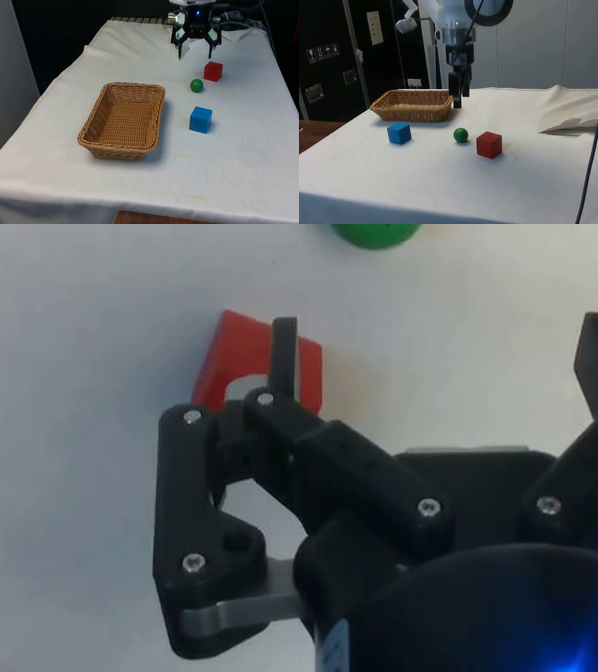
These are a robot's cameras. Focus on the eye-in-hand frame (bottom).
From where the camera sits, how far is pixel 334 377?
0.399 meters

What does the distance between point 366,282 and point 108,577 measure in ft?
0.820

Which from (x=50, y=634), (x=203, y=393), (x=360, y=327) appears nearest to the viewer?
(x=203, y=393)

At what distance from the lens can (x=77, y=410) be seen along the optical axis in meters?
0.418

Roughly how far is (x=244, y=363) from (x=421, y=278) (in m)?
0.092

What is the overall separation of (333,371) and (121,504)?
14.9 centimetres

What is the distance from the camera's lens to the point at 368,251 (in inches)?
14.06

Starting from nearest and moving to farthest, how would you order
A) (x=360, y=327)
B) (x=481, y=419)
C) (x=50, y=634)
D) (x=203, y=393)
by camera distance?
(x=203, y=393) → (x=360, y=327) → (x=481, y=419) → (x=50, y=634)

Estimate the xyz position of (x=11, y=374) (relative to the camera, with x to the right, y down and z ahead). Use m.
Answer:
(-0.141, -0.036, 0.405)

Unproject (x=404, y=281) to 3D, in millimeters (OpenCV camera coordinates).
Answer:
(48, -77, 366)

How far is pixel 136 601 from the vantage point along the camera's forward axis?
511 mm

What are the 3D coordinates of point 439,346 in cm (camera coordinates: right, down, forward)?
(6.9, -4.9, 38.7)

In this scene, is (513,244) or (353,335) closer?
(513,244)

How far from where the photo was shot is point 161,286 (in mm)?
372

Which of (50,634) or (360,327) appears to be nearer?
(360,327)

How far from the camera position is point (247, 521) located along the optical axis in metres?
0.462

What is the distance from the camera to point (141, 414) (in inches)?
16.46

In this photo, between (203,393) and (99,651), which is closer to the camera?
(203,393)

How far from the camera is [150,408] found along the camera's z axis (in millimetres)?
416

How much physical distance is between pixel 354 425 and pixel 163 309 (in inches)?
4.48

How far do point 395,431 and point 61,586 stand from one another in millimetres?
233

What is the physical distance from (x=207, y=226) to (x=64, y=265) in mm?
69

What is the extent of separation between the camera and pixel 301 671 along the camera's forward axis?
55.3cm
